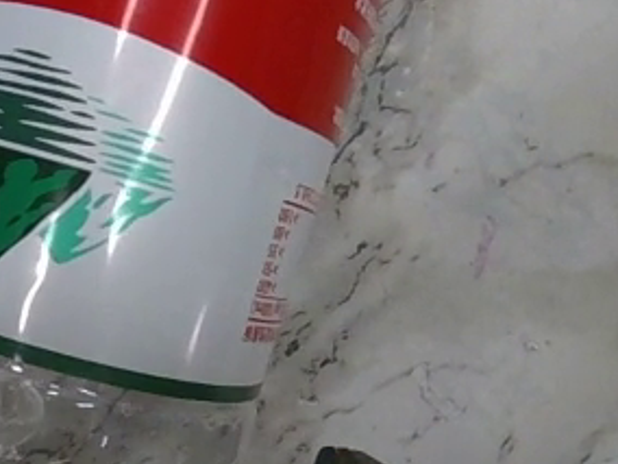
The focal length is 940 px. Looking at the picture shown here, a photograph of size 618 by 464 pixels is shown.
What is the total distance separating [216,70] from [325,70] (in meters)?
0.02

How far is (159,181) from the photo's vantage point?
4.43 inches

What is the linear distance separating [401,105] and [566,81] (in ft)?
0.09

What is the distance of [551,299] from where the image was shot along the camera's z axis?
0.596 feet

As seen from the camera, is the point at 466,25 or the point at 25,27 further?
the point at 466,25

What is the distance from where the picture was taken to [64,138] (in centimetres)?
11.0

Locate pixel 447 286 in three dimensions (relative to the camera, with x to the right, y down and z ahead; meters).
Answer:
(0.024, 0.010, 0.180)

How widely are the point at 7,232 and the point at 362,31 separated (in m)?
0.05

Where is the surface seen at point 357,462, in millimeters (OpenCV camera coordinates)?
(7, 33, 138)

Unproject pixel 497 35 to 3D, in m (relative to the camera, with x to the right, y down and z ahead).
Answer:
(0.031, -0.033, 0.180)

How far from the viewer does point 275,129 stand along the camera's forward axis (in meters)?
0.12

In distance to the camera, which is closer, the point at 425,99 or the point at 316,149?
the point at 316,149

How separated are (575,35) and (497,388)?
6.2 centimetres

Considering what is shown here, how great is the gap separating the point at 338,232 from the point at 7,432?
8.2 centimetres

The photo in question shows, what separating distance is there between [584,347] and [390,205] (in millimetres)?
43

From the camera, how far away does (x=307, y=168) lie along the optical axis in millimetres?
125

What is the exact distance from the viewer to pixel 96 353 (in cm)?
11.2

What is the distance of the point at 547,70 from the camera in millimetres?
181

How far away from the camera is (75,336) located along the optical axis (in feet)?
0.36

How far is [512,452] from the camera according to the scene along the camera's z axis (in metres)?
0.18

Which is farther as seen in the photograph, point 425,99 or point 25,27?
point 425,99
